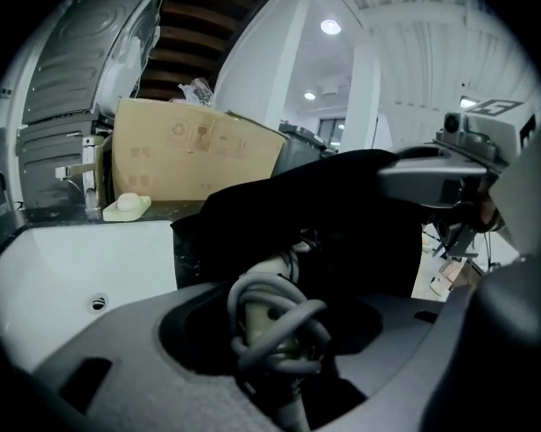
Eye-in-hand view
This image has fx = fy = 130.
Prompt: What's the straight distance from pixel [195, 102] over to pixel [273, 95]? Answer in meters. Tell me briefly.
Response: In the real scene, pixel [195, 102] and pixel [273, 95] are separated by 0.425 m, point to point.

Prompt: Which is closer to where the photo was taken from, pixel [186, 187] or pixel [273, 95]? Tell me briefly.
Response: Of the two, pixel [186, 187] and pixel [273, 95], the one nearest the camera is pixel [186, 187].

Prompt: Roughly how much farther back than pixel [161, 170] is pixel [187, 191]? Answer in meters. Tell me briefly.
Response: The range offset of pixel [187, 191] beyond pixel [161, 170] is 0.074 m.

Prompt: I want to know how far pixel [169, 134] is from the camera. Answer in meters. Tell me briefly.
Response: The distance between the lens and pixel [169, 134] is 0.247 m.

